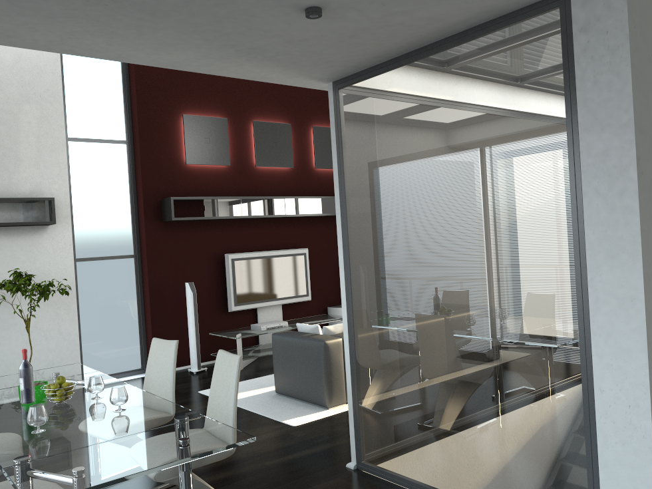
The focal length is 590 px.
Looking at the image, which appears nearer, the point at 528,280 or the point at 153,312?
the point at 528,280

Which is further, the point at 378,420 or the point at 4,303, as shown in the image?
the point at 4,303

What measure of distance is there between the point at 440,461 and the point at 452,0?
256cm

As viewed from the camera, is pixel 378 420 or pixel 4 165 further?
pixel 4 165

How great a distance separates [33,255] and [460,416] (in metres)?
5.46

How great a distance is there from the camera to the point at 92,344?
7416 millimetres

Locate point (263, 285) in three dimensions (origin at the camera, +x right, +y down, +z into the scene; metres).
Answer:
(-0.90, 0.60, 8.53)

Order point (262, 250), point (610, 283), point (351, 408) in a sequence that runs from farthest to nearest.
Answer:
point (262, 250) → point (351, 408) → point (610, 283)

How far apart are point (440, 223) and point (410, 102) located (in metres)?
0.76

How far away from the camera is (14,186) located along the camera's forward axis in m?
6.73

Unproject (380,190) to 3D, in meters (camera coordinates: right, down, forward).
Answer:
(0.35, -0.35, 3.79)

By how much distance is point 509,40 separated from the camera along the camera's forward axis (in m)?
3.00

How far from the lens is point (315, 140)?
939cm

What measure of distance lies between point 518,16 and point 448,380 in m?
2.02

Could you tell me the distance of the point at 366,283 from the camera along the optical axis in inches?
155

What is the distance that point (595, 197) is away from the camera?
270cm

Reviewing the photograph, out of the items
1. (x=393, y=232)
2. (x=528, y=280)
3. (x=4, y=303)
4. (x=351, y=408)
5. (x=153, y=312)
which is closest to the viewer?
(x=528, y=280)

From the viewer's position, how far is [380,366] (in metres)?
3.89

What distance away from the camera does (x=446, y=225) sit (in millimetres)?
3390

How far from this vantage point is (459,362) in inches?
133

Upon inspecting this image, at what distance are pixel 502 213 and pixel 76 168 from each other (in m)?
5.93

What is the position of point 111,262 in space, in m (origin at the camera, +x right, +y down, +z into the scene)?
(-2.76, 0.23, 7.59)

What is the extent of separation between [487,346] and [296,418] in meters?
2.62
